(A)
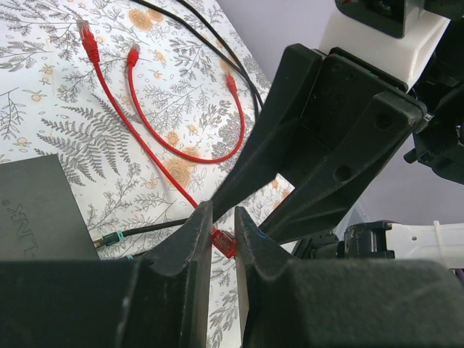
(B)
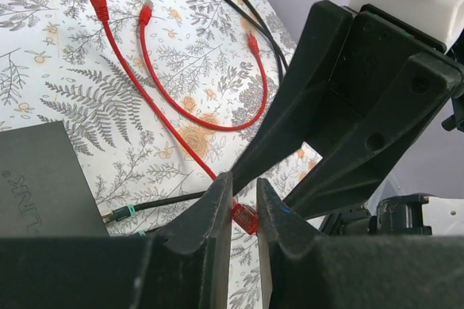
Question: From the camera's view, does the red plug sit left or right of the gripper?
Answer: Left

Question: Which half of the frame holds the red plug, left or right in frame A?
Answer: Left

